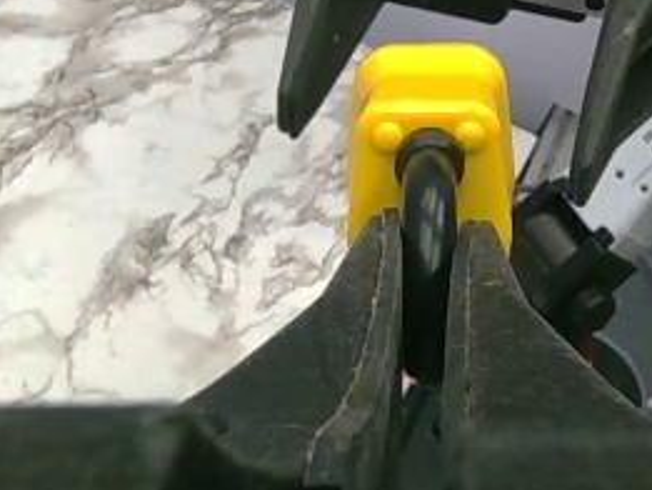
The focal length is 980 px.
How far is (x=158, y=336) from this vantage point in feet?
2.179

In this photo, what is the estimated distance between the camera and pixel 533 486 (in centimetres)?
3.4

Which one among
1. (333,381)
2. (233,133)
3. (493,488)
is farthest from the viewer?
(233,133)

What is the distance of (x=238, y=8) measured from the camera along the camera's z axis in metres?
0.918

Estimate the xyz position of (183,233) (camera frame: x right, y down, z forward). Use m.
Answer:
(-0.099, -0.010, 0.724)

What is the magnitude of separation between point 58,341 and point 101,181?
0.139 m

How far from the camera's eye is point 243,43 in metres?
0.886

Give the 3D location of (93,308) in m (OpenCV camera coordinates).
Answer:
(-0.146, 0.038, 0.665)

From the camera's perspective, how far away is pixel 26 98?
0.772 m

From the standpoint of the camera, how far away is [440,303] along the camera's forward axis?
0.108 m

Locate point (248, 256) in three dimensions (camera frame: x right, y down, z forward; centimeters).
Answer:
(-5.3, 0.6, 72.6)

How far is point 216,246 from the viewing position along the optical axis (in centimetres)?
72.4

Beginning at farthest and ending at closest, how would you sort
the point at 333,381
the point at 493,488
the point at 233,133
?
1. the point at 233,133
2. the point at 333,381
3. the point at 493,488

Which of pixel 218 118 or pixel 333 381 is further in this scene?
pixel 218 118

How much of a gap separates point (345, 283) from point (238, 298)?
1.924 feet

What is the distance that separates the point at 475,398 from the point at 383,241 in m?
0.051

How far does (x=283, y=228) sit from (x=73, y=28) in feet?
0.853

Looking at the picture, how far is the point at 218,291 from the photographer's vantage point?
0.698 metres

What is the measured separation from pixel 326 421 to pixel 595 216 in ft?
1.798

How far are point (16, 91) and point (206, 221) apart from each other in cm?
18.1

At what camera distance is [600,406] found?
8.2cm

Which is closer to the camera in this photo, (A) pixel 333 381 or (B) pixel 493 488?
(B) pixel 493 488
